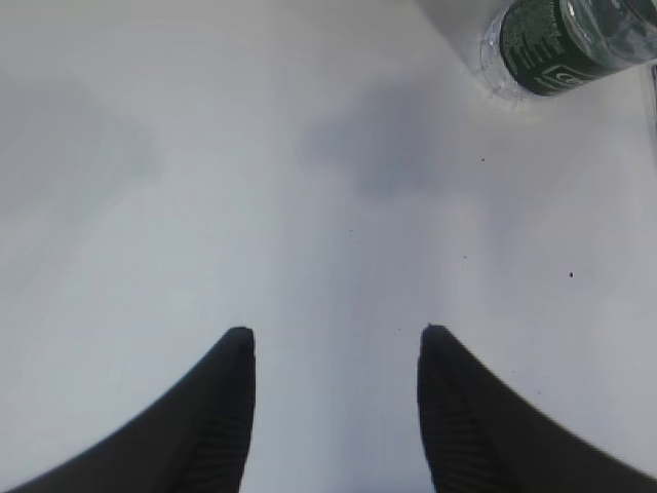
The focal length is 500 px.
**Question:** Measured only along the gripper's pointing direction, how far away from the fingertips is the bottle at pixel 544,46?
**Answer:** It's 165mm.

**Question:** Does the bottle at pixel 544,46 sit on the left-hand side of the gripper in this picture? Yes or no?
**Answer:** No.

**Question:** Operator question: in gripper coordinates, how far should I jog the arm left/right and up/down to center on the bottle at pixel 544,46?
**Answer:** The gripper should go 102mm right and 67mm up.

